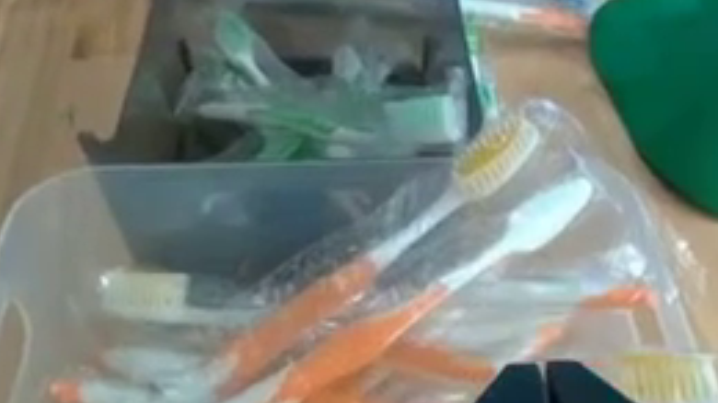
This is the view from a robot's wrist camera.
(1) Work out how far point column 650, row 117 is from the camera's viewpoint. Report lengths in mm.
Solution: 432 millimetres
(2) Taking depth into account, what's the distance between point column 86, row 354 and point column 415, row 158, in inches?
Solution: 5 inches
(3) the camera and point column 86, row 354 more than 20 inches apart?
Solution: no
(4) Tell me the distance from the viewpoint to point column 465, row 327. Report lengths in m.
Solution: 0.26 metres
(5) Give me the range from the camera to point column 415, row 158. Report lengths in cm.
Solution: 30 centimetres
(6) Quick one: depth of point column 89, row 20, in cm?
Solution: 52 centimetres
